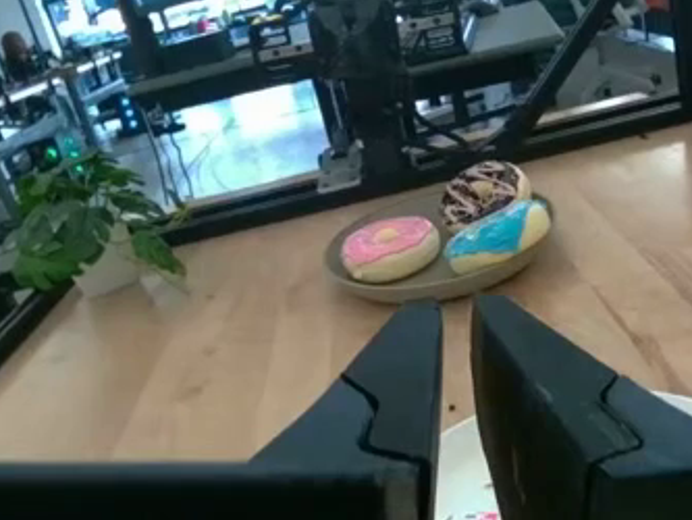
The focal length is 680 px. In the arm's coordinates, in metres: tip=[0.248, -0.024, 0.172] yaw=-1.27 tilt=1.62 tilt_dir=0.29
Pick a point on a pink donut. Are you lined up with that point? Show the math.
Pink donut: at (391, 248)
Going straight down, the gripper lands: below the picture
Error right in the picture ≈ -0.040 m
Error up in the picture ≈ 0.391 m
Picture right, in the arm's axes = (cos(yaw), sin(yaw)) = (cos(-1.27), sin(-1.27)) = (0.296, -0.955)
Picture up, in the arm's axes = (-sin(yaw), cos(yaw)) = (0.955, 0.296)
Move = error right · picture right + error up · picture up = -0.040 · (0.296, -0.955) + 0.391 · (0.955, 0.296) = (0.362, 0.154) m
Target = tip + move = (0.248, -0.024) + (0.362, 0.154) = (0.610, 0.130) m
Distance to move = √(0.362² + 0.154²) = 0.393 m
Lined up (within 0.02 m)? 0.393 ≥ 0.02, so no
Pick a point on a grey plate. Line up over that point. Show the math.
Grey plate: at (433, 283)
Going straight down, the gripper lands: below the picture
Error right in the picture ≈ -0.012 m
Error up in the picture ≈ 0.345 m
Picture right, in the arm's axes = (cos(yaw), sin(yaw)) = (cos(-1.27), sin(-1.27)) = (0.296, -0.955)
Picture up, in the arm's axes = (-sin(yaw), cos(yaw)) = (0.955, 0.296)
Move = error right · picture right + error up · picture up = -0.012 · (0.296, -0.955) + 0.345 · (0.955, 0.296) = (0.326, 0.114) m
Target = tip + move = (0.248, -0.024) + (0.326, 0.114) = (0.574, 0.090) m
Distance to move = √(0.326² + 0.114²) = 0.345 m
Lined up already (within 0.02 m)? 0.345 ≥ 0.02, so no
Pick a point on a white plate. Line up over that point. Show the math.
White plate: at (466, 496)
Going straight down, the gripper lands: below the picture
Error right in the picture ≈ -0.014 m
Error up in the picture ≈ 0.164 m
Picture right, in the arm's axes = (cos(yaw), sin(yaw)) = (cos(-1.27), sin(-1.27)) = (0.296, -0.955)
Picture up, in the arm's axes = (-sin(yaw), cos(yaw)) = (0.955, 0.296)
Move = error right · picture right + error up · picture up = -0.014 · (0.296, -0.955) + 0.164 · (0.955, 0.296) = (0.152, 0.062) m
Target = tip + move = (0.248, -0.024) + (0.152, 0.062) = (0.400, 0.038) m
Distance to move = √(0.152² + 0.062²) = 0.164 m
Lined up already (within 0.02 m)? 0.164 ≥ 0.02, so no
